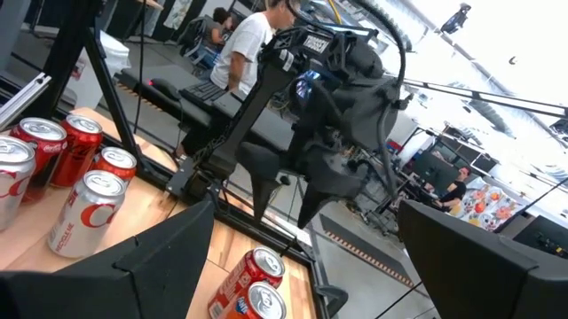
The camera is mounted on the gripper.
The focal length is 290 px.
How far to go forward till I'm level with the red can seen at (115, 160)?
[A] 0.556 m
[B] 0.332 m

B

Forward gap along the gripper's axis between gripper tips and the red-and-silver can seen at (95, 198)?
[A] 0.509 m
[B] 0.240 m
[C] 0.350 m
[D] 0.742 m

B

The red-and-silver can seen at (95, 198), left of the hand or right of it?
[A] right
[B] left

B

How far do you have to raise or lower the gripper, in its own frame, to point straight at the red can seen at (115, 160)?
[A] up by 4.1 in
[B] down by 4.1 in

B

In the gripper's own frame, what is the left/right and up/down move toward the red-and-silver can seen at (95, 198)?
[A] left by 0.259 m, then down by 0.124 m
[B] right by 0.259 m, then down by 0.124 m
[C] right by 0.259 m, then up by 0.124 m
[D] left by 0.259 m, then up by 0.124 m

A

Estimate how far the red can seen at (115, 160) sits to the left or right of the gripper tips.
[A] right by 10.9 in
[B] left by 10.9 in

B

